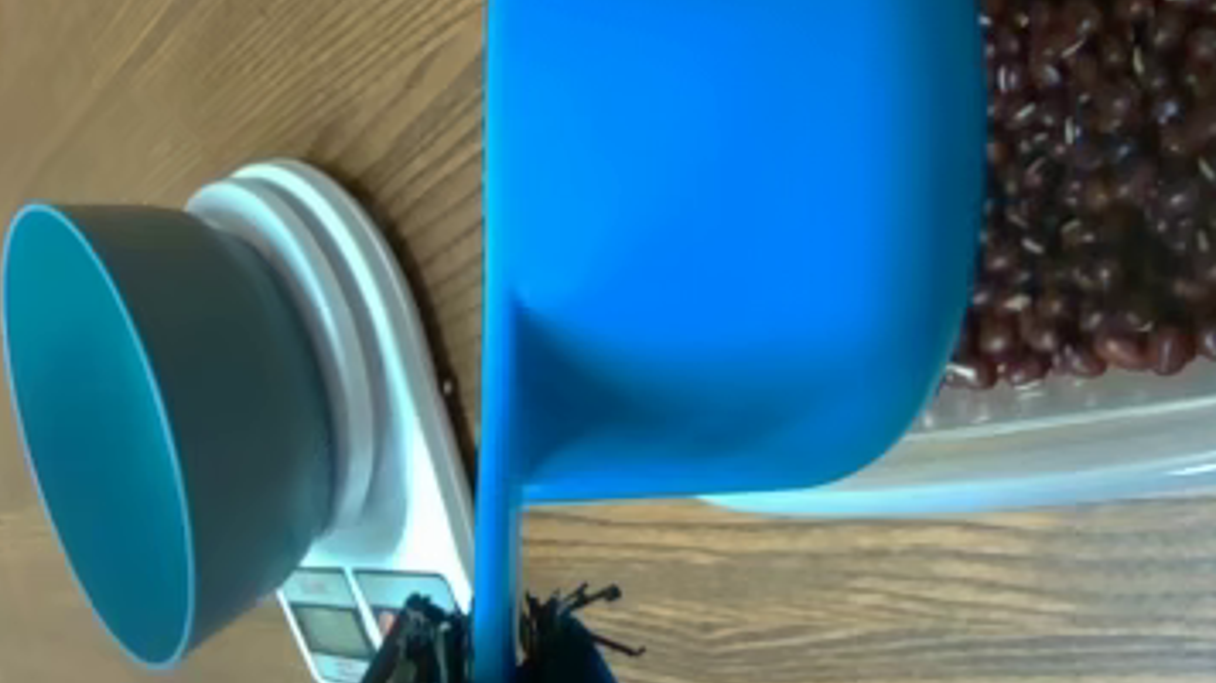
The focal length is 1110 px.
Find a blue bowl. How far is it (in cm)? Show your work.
Location: (162, 363)
Edges: (109, 206), (234, 614)
Size in pixels = √((234 − 109)² + (614 − 206)²) = 427 px
Physical size ≈ 13.7 cm
Depth = focal length × physical size / size in pixels = 1110 × 13.7 / 427 = 35.6 cm
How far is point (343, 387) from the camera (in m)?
0.37
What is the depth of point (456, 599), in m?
0.38
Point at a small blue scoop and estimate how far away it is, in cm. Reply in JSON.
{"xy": [739, 76], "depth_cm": 9.7}
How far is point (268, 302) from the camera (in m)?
0.36
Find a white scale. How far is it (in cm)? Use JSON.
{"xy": [387, 554], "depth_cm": 40.7}
